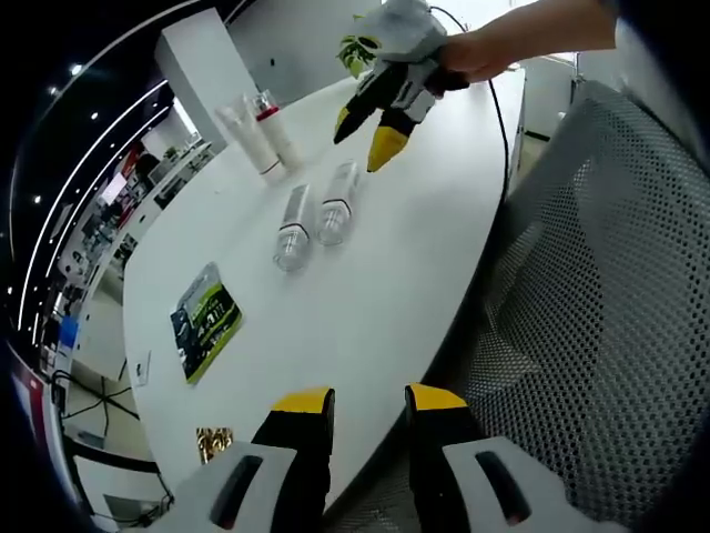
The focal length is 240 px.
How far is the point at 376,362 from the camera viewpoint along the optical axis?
0.526 ft

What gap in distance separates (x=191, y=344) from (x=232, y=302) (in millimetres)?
83

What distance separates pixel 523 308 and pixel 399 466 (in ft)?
0.44

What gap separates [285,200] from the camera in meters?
0.32

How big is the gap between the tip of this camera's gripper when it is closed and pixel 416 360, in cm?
4.8

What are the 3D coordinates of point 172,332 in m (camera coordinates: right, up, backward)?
(-0.277, -0.073, -0.246)

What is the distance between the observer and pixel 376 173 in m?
0.29

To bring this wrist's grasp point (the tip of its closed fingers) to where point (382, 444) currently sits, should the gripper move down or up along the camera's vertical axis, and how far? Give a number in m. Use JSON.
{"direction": "down", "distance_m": 0.057}

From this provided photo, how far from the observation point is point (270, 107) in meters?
0.28

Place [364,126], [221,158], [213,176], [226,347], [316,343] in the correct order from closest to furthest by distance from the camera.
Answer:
[316,343] → [226,347] → [364,126] → [213,176] → [221,158]

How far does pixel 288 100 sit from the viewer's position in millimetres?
2327

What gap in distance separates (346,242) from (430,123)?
311 mm

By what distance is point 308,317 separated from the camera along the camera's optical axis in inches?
7.78

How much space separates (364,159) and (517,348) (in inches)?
12.59

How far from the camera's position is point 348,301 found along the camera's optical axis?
19.5 centimetres

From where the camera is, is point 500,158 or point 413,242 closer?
point 413,242

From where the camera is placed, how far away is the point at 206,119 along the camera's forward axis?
163.8cm

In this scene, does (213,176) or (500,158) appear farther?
(213,176)

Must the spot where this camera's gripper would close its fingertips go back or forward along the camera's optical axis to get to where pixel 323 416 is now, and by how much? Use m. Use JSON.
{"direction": "back", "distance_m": 0.043}

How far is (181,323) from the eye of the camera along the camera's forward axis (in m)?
0.25

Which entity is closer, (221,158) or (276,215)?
(276,215)

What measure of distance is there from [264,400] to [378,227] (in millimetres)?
194

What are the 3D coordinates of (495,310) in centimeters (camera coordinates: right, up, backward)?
(9.8, -2.2, -15.8)

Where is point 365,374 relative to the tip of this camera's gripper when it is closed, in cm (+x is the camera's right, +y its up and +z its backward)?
(0.3, -1.6, -3.3)

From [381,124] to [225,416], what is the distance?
1.014ft

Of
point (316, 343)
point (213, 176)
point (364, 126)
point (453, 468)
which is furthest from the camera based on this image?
point (213, 176)

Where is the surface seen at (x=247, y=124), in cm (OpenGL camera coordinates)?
(-18.3, 24.4, -27.2)
